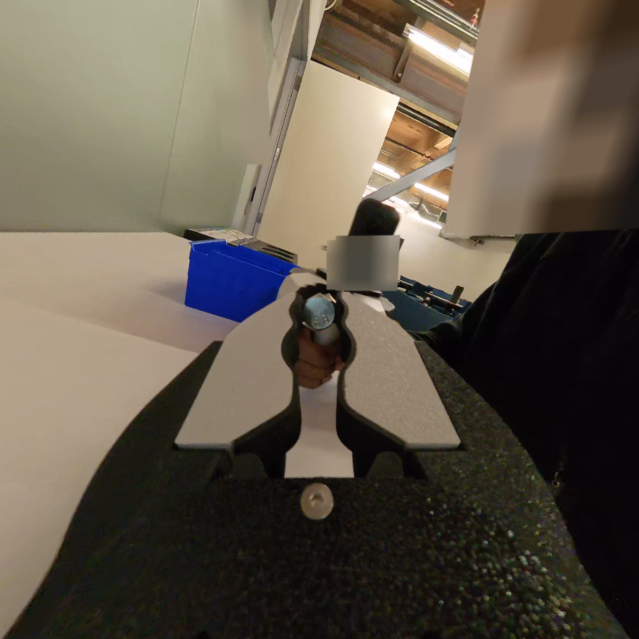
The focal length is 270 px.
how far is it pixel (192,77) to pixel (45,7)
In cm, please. 53.9
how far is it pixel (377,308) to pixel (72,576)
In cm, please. 19.1
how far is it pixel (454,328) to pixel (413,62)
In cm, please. 364.8
